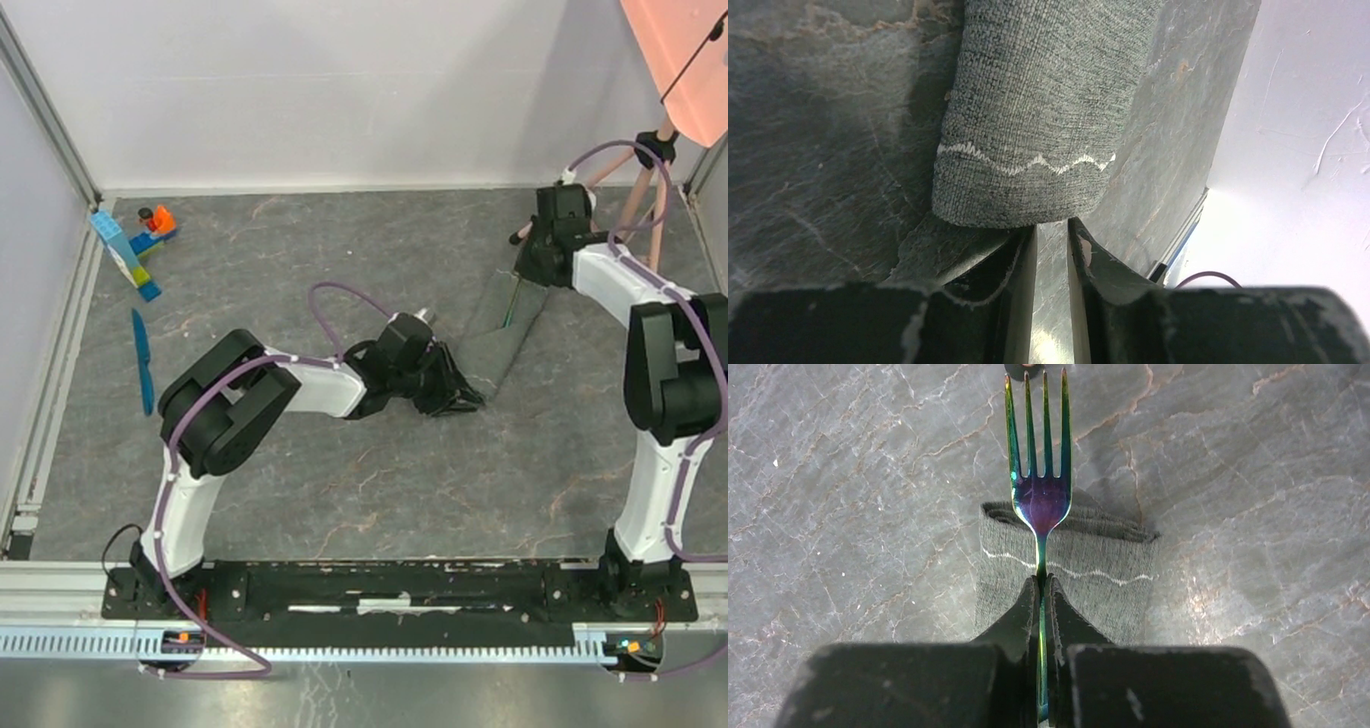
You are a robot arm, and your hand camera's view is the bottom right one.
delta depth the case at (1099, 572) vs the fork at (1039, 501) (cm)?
4.0 cm

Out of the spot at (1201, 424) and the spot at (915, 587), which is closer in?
The spot at (1201, 424)

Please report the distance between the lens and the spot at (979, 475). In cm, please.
20.6 cm

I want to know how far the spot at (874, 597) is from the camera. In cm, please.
24.5 cm

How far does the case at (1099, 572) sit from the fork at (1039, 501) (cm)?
6.0 cm

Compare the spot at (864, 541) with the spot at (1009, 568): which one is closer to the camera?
The spot at (1009, 568)

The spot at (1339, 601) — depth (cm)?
17.0 cm

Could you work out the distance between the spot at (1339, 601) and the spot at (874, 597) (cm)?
29.3 cm

